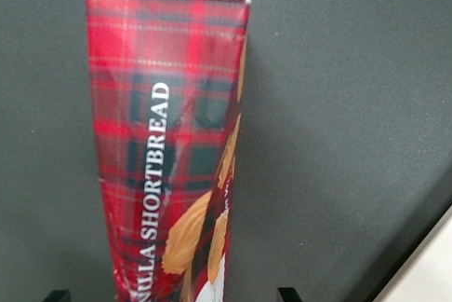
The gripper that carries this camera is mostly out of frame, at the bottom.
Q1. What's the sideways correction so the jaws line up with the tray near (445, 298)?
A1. Right 6.3 inches

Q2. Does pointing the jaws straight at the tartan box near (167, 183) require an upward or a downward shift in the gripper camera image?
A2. Up

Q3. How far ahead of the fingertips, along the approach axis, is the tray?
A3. 1.8 inches

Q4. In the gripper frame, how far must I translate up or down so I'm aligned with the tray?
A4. Down 1.1 inches

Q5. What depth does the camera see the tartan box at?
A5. 3.7 inches

